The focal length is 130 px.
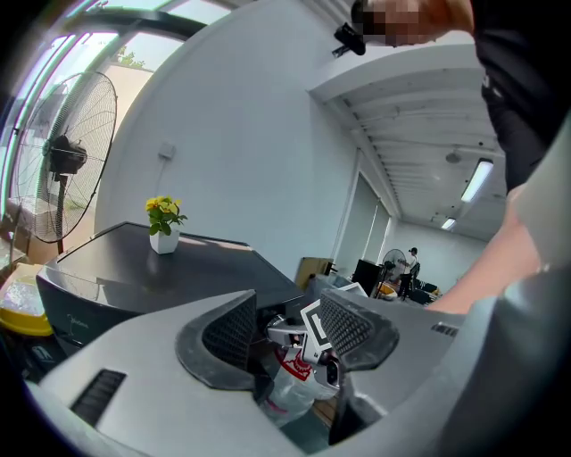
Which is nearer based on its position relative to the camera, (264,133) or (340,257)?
(264,133)

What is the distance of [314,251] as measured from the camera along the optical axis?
5.139 feet

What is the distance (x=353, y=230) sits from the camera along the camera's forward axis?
97.31 inches

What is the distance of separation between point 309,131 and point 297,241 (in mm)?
1113

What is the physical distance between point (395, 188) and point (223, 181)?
390.5 centimetres

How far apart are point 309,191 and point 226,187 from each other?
0.791 m

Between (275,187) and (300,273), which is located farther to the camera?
(300,273)

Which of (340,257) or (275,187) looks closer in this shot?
(275,187)

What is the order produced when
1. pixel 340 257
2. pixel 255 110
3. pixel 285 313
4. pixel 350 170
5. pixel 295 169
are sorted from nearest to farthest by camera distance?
pixel 285 313 < pixel 255 110 < pixel 295 169 < pixel 350 170 < pixel 340 257

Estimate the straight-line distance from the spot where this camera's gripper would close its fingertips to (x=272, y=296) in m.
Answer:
0.214

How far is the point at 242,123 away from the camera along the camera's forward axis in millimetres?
792

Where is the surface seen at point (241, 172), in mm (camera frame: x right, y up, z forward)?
(-333, 383, 884)

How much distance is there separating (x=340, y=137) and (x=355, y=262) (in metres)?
2.589

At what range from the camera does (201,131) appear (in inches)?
25.83

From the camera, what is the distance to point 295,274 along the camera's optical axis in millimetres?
1452

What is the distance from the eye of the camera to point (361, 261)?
7.047 ft

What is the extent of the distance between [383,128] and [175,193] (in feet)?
8.016

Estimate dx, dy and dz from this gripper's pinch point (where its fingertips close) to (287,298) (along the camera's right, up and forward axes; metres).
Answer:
(-0.010, -0.116, 0.185)

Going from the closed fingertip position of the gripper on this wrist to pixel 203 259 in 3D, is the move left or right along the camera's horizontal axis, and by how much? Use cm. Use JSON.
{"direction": "left", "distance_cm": 26.7}

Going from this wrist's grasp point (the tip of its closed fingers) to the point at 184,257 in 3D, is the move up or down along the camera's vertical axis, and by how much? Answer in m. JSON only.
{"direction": "down", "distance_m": 0.036}

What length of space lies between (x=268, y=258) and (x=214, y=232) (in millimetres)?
529

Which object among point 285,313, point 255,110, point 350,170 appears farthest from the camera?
point 350,170

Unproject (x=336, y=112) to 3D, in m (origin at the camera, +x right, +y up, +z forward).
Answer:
(0.576, 1.361, 1.269)

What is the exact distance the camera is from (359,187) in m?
2.339

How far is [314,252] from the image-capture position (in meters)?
1.571

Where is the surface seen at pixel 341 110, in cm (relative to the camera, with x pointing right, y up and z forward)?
(61.9, 136.9, 122.2)

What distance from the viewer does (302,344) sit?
0.171 m
